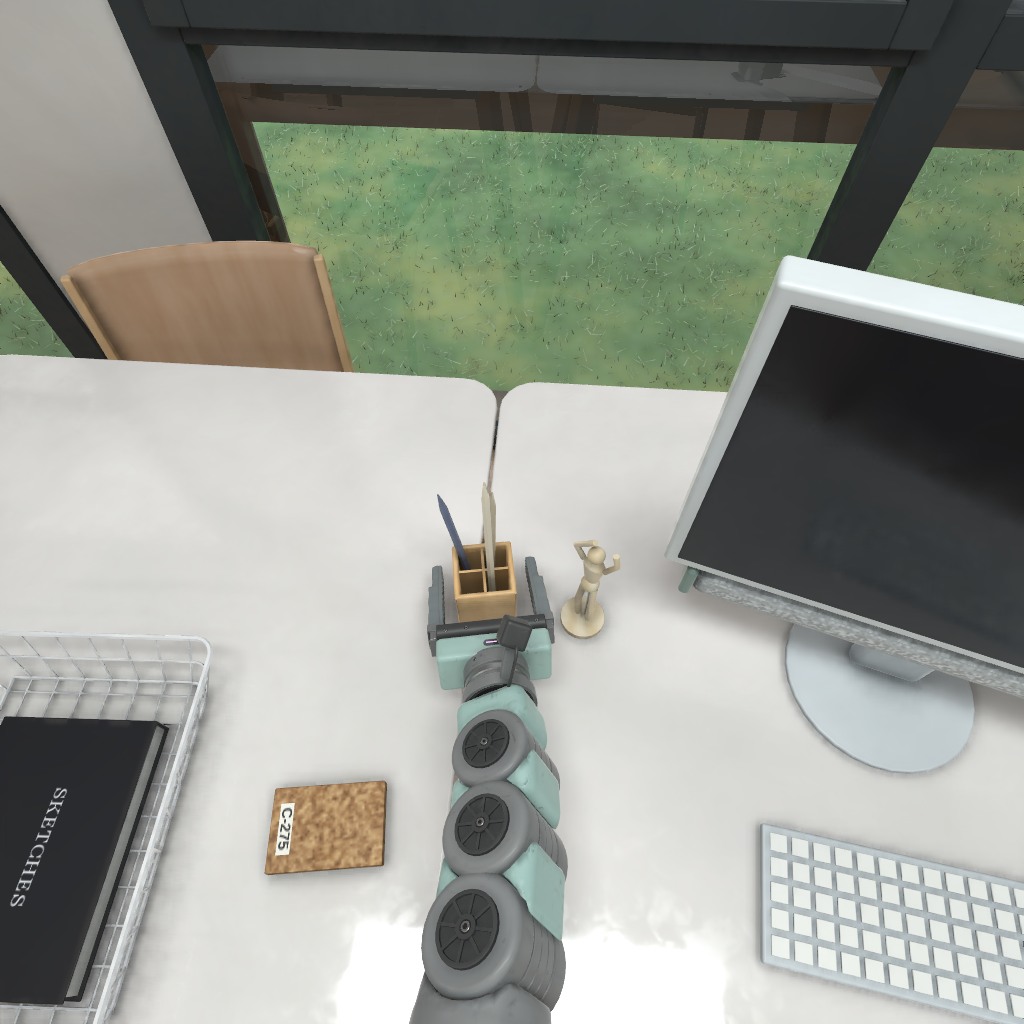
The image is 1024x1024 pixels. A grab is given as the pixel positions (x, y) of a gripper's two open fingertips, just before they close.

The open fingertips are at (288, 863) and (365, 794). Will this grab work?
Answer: No

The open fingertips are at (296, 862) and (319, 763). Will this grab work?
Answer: No

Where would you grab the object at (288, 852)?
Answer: [[323, 881], [332, 779]]

